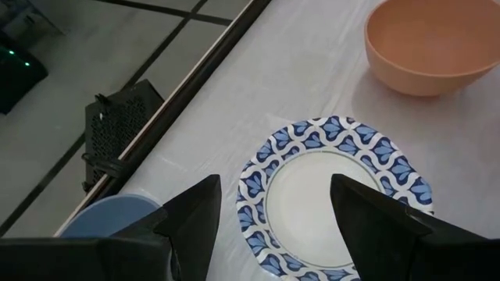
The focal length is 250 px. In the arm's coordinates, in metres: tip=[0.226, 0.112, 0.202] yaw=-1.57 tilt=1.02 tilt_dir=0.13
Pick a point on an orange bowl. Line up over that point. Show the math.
Orange bowl: at (433, 37)
Spot straight below the gripper: (300, 272)
Error right in the image ≈ 0.218 m
Error up in the image ≈ 0.281 m
Image right, in the arm's axes = (cos(yaw), sin(yaw)) = (cos(-1.57), sin(-1.57)) = (0.001, -1.000)
Image up, in the arm's axes = (-sin(yaw), cos(yaw)) = (1.000, 0.001)
Move = error right × image right + error up × image up = 0.218 × (0.001, -1.000) + 0.281 × (1.000, 0.001) = (0.281, -0.218) m
Target = tip + move = (0.226, 0.112) + (0.281, -0.218) = (0.507, -0.106) m
Length of the move = √(0.281² + (-0.218)²) = 0.356 m
Already lined up (within 0.02 m)? 0.356 ≥ 0.02, so no
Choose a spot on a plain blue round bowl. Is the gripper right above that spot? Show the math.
Plain blue round bowl: at (115, 211)
Spot straight below the gripper: (300, 272)
Error right in the image ≈ -0.194 m
Error up in the image ≈ 0.058 m
Image right, in the arm's axes = (cos(yaw), sin(yaw)) = (cos(-1.57), sin(-1.57)) = (0.001, -1.000)
Image up, in the arm's axes = (-sin(yaw), cos(yaw)) = (1.000, 0.001)
Move = error right × image right + error up × image up = -0.194 × (0.001, -1.000) + 0.058 × (1.000, 0.001) = (0.058, 0.194) m
Target = tip + move = (0.226, 0.112) + (0.058, 0.194) = (0.284, 0.306) m
Length of the move = √(0.058² + 0.194²) = 0.202 m
Lined up (within 0.02 m)? 0.202 ≥ 0.02, so no
